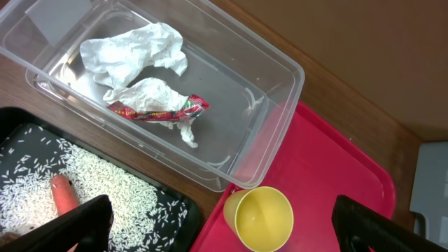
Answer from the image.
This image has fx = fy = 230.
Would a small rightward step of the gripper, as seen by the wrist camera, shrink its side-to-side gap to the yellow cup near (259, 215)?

Yes

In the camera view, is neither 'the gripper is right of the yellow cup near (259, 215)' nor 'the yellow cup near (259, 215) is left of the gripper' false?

No

